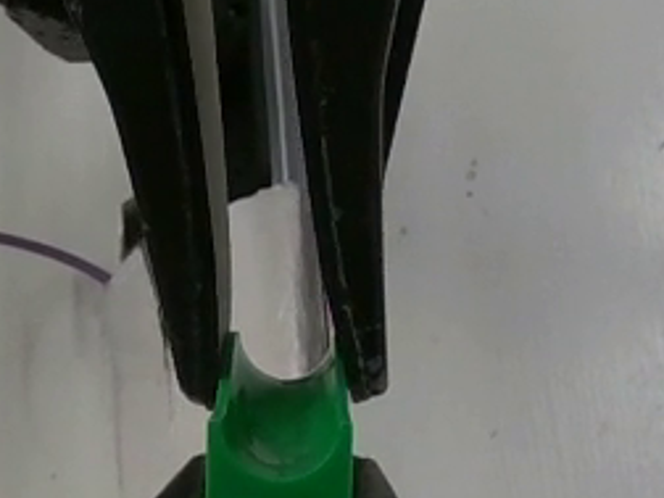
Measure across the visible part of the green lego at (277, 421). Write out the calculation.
True span: about 1.8 cm
Opposite edges: (209, 421), (351, 421)
Apparent span = 351 - 209 = 142 px
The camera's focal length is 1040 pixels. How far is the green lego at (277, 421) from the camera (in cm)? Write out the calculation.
Distance from the camera = focal length * true span / apparent span = 1040 * 1.8 / 142 = 13.2 cm
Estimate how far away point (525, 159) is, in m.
0.423
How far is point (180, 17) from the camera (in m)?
0.109
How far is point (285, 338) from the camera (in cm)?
48.1
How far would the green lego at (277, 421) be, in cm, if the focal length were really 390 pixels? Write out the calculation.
Distance from the camera = focal length * true span / apparent span = 390 * 1.8 / 142 = 4.9 cm
